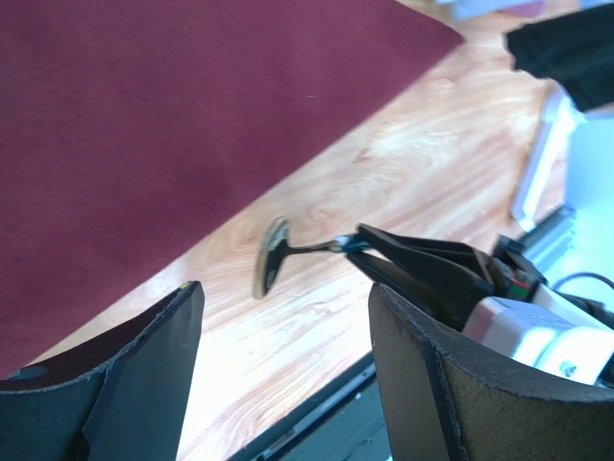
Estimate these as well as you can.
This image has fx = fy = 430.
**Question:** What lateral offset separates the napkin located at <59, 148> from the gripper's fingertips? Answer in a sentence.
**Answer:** With respect to the gripper tips, the lateral displacement of the napkin located at <59, 148> is 121 mm to the left.

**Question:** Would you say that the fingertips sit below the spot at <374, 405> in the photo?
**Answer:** No.

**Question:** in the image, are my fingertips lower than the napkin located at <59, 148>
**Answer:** Yes.

